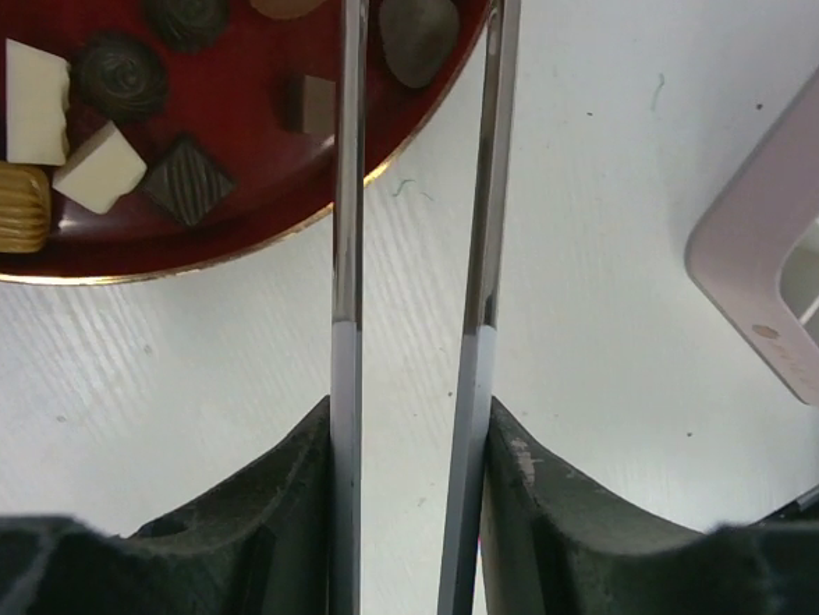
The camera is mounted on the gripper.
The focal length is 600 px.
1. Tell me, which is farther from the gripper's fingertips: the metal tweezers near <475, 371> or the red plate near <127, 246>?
the red plate
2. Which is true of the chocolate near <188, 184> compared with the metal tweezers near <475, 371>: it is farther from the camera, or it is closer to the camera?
farther
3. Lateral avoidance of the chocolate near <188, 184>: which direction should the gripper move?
right
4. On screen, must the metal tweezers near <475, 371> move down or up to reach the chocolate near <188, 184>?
up
